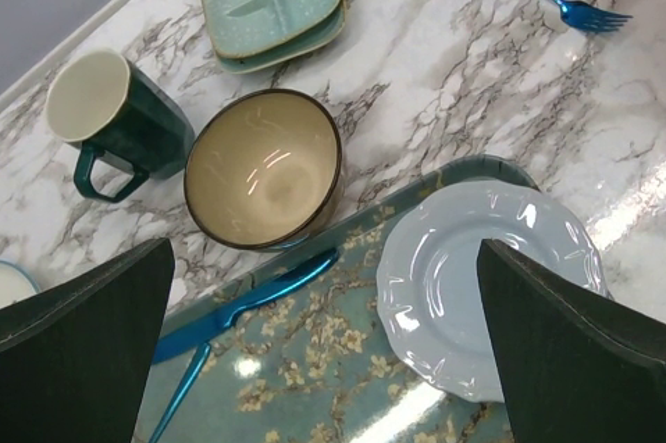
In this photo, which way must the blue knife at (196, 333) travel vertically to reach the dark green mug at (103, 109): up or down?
Up
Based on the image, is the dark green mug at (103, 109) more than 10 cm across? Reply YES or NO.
NO
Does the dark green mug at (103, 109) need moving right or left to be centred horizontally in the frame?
Right
